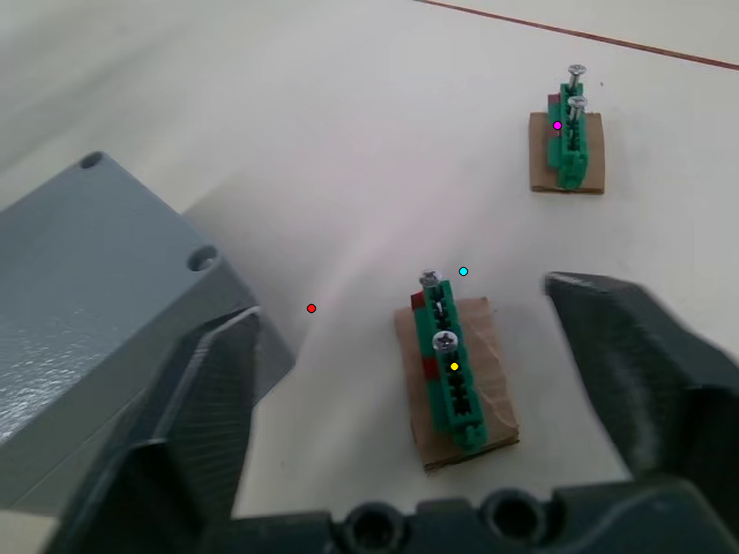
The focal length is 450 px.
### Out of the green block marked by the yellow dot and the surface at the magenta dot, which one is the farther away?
surface at the magenta dot

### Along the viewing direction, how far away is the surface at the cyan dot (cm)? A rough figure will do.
16

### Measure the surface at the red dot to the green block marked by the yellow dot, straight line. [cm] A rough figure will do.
6

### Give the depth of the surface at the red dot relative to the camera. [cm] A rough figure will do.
16

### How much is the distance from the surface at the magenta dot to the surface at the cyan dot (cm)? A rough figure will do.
7

